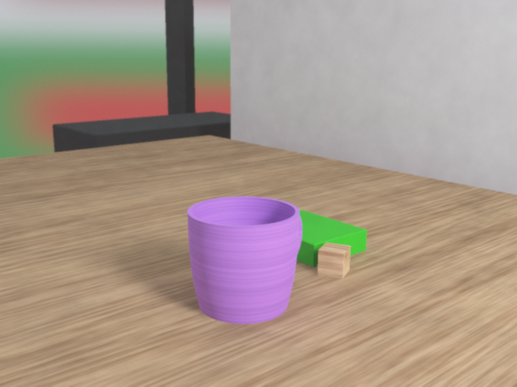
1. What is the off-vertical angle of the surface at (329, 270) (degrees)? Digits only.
0
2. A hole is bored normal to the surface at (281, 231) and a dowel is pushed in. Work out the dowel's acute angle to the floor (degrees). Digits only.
0
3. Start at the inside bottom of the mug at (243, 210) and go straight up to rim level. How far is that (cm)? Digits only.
8.4
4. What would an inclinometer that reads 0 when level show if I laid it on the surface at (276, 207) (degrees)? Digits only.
90
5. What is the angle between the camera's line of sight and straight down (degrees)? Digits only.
76
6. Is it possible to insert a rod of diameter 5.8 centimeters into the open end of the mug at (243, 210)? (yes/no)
yes
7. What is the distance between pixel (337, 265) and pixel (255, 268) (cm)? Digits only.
14.1
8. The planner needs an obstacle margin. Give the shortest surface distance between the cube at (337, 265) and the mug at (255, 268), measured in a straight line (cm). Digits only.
2.4
